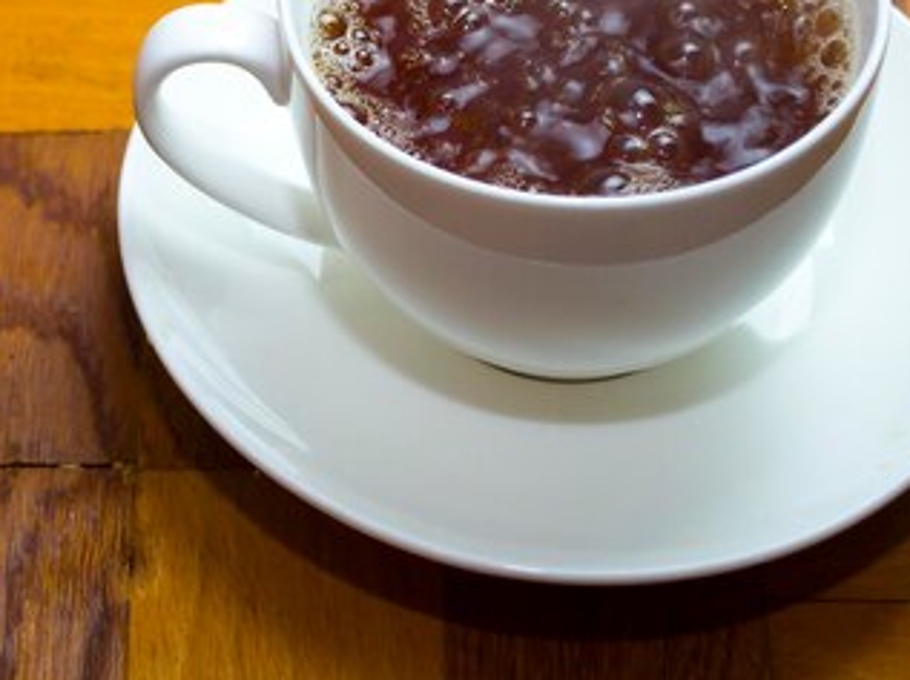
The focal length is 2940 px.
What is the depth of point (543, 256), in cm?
43.3
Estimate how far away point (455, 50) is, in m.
0.460
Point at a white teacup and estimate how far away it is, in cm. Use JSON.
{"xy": [532, 236], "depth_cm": 43.1}
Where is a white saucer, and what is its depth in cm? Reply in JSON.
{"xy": [612, 437], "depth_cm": 46.1}
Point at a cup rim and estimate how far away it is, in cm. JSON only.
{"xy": [561, 199], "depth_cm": 42.5}
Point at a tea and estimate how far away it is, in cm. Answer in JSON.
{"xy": [581, 30], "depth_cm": 46.2}
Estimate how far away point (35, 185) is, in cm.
54.4
